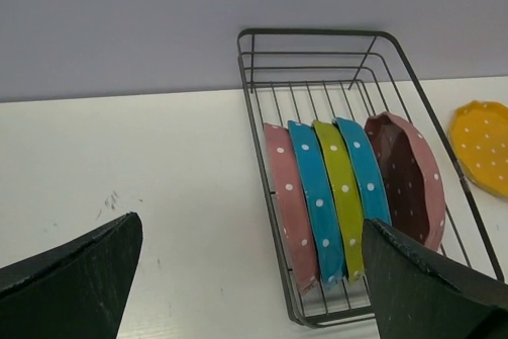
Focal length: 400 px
### How far past the fingertips, in the pointing direction, is the yellow-green plate at (333,149) (cm)? Just the number.
19.0

### The gripper must shift which way to line up with the yellow-green plate at (333,149), left or right?
right

### Align with the pink plate at (291,201): left or right?
right

### Along the approach vector, what's the offset from the TCP to the pink plate at (291,201) (cm)? Just the number.
13.1

